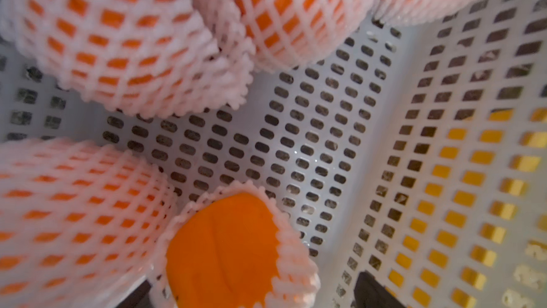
What is the up/down distance the TCP must travel in the tool frame to align with the white basket seen at (313,133) in cm? Round it. Answer in JSON. Count down as positive.
=> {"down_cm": -4}
Is the white basket seen at (313,133) leftward or rightward of the gripper? Answer in JSON.
=> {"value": "right"}
In the direction the gripper is pointing, how far off is the white basket seen at (313,133) in cm? Round it. Answer in JSON.
=> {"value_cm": 9}
